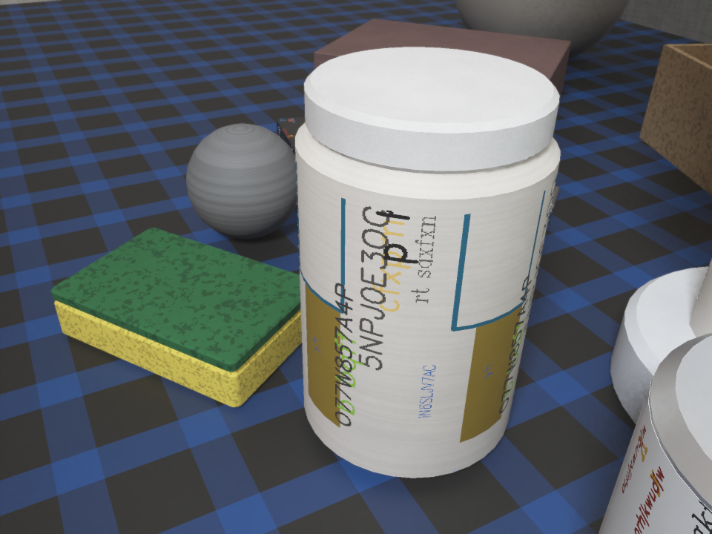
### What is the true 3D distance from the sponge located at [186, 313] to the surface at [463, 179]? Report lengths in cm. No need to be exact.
about 16 cm

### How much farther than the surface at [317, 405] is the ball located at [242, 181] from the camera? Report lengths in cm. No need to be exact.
about 10 cm

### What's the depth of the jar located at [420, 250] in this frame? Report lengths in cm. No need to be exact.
about 19 cm

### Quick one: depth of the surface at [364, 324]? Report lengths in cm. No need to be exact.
about 21 cm

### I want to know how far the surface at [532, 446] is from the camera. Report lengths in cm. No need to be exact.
about 27 cm

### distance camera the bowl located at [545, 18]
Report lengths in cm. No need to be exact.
about 65 cm

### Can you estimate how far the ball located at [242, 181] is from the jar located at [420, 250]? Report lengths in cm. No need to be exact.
about 19 cm

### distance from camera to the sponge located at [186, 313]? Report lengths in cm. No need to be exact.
about 30 cm

